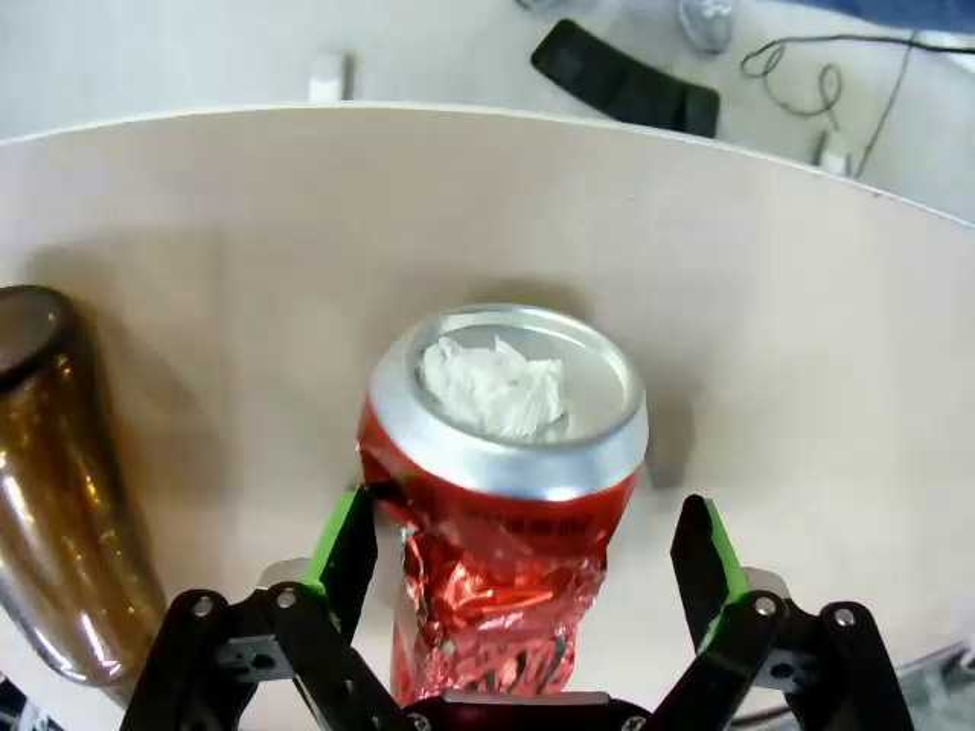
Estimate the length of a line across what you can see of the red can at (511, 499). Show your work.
Real size ≈ 5.2 cm
Edge pixels: (390, 511), (634, 487)
Size in pixels = √((634 − 390)² + (511 − 487)²) = 245 px
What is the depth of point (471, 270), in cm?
11.6
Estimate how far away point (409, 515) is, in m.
0.11
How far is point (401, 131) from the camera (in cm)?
10.1
